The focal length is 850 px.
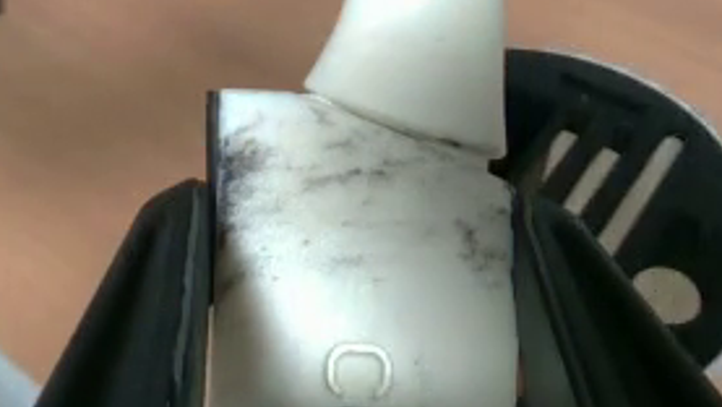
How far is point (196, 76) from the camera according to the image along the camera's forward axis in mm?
612

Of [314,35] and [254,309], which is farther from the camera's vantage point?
[314,35]

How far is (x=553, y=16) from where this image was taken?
634mm

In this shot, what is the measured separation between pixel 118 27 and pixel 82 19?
3.3 centimetres

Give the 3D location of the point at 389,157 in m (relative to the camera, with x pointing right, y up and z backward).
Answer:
(0.004, 0.007, -0.136)

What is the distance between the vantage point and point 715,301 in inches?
9.76

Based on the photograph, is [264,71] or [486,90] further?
[264,71]

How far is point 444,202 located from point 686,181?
0.522 ft

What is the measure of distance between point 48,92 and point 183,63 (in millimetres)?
101

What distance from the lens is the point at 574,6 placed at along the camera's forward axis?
2.095 ft

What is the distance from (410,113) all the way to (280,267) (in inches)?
1.27

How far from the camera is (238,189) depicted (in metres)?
0.13

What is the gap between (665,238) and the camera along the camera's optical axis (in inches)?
10.26

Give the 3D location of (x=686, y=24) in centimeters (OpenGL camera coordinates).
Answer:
(22.9, 12.6, -62.4)

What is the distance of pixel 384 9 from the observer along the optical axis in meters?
0.14

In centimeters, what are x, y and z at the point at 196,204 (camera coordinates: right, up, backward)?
(-2.5, 0.0, -12.9)

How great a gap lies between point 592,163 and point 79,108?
1.398 ft

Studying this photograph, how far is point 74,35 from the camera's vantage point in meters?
0.65

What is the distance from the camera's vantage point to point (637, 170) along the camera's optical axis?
0.27 m

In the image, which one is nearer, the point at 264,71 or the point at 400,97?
the point at 400,97

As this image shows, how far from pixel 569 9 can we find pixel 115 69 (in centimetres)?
33.7
